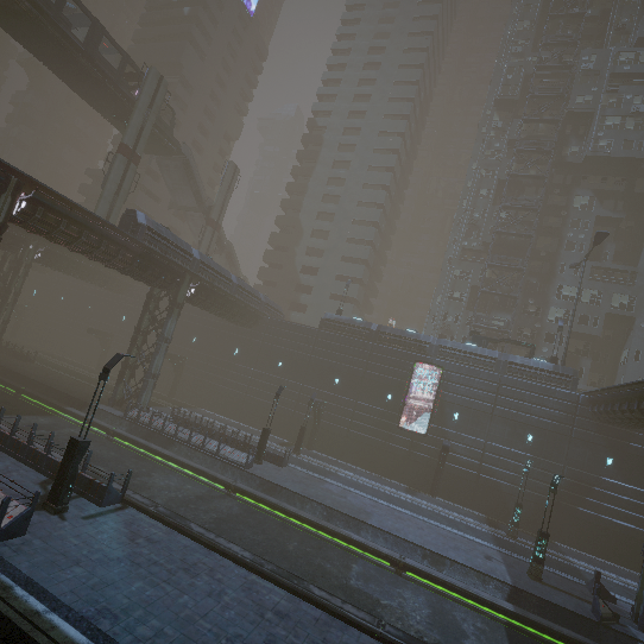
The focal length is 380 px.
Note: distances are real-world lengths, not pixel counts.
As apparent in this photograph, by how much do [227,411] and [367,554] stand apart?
26018mm

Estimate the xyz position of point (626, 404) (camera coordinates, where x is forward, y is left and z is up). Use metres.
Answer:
(24.75, -19.57, -5.36)

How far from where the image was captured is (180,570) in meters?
11.4

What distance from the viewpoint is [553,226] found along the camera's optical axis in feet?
163

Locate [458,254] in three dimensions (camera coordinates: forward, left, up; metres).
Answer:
(52.25, -18.41, 9.00)

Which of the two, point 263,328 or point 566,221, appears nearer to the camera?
point 263,328

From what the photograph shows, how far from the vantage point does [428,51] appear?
62.3 meters

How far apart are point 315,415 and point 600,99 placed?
5201 cm

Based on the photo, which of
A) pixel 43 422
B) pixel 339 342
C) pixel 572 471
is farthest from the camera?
pixel 339 342

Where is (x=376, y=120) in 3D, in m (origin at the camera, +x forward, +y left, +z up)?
(61.17, -8.49, 31.71)

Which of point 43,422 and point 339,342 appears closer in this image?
point 43,422

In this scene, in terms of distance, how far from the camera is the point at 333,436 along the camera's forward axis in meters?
37.4

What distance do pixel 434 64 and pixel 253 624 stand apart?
81809 millimetres

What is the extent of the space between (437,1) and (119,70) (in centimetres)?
5521

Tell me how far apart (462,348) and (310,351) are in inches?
591

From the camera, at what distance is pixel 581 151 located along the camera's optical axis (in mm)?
49182

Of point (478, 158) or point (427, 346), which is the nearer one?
point (427, 346)

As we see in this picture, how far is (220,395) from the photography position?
4233 centimetres

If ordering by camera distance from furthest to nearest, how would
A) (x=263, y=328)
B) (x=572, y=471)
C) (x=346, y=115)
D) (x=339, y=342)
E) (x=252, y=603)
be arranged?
(x=346, y=115) > (x=263, y=328) > (x=339, y=342) > (x=572, y=471) > (x=252, y=603)

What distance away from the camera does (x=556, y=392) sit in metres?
32.5

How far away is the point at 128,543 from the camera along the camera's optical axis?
39.3 feet

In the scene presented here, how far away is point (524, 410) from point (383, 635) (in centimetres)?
2600

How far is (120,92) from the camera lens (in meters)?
35.4
